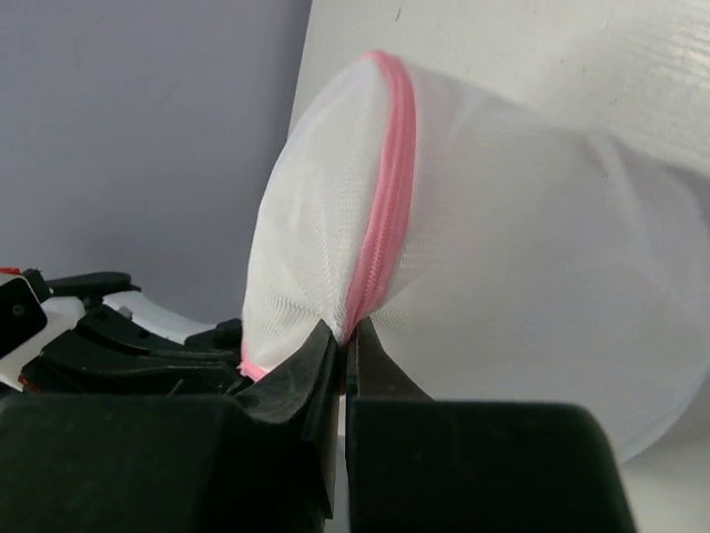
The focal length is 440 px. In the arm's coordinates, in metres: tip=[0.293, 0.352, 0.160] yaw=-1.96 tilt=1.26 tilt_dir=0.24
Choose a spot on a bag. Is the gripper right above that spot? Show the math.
Bag: pixel (524, 258)
Where the gripper would land: (562, 304)
Offset right in the image ≈ -0.009 m
Offset up in the image ≈ 0.022 m
Image right, in the arm's axes = (cos(yaw), sin(yaw)) = (cos(-1.96), sin(-1.96)) = (-0.379, -0.925)
Image up, in the arm's axes = (-sin(yaw), cos(yaw)) = (0.925, -0.379)
Move = offset right × image right + offset up × image up = -0.009 × (-0.379, -0.925) + 0.022 × (0.925, -0.379) = (0.024, 0.000) m
New position = tip + move = (0.293, 0.352) + (0.024, 0.000) = (0.317, 0.352) m
Length of the move = √(0.024² + 0.000²) = 0.024 m
Lined up (within 0.02 m)? 0.024 ≥ 0.02, so no
